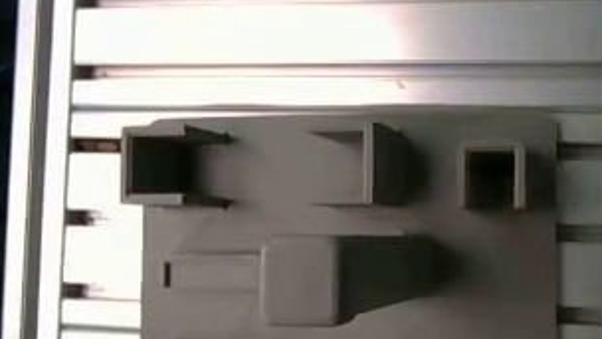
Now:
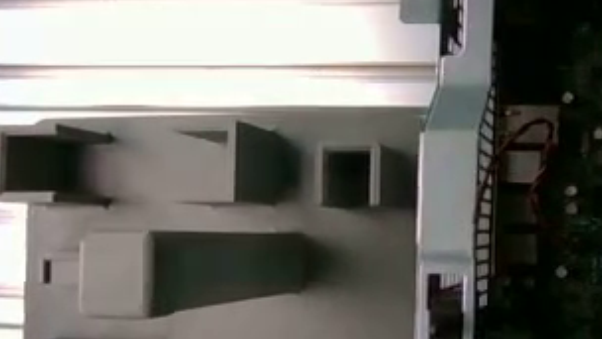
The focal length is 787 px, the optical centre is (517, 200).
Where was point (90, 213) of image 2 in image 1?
[209, 215]
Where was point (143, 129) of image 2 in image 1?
[261, 130]
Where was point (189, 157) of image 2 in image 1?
[303, 158]
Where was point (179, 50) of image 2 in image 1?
[297, 48]
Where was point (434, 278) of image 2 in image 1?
out of view
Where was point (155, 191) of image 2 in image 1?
[276, 192]
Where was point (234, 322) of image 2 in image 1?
[360, 326]
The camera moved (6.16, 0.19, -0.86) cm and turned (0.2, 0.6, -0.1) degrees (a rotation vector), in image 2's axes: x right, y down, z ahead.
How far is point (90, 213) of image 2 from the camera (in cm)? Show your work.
Same point in image 1: (209, 215)
Lens distortion: small
Corrected for the turn = (209, 215) rotated by (-0.2, -0.6, 0.1) degrees = (199, 217)
Parallax in x = 199 - 90 = 109 px
Pixels from centre = 199 - 517 = -318 px
Depth = (focal length * move right - pixels from centre * move ahead) / parallax = (787 * 6.16 - (-318) * (-0.86)) / 109 = (4847.92 - 273.48) / 109 = 4574.44 / 109 = 42.0 cm
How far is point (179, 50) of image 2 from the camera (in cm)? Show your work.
Same point in image 1: (297, 48)
Lens distortion: small
Corrected for the turn = (297, 48) rotated by (-0.2, -0.6, 0.1) degrees = (289, 50)
Parallax in x = 289 - 179 = 110 px
Pixels from centre = 289 - 517 = -228 px
Depth = (focal length * move right - pixels from centre * move ahead) / parallax = (787 * 6.16 - (-228) * (-0.86)) / 110 = (4847.92 - 196.08) / 110 = 4651.84 / 110 = 42.3 cm
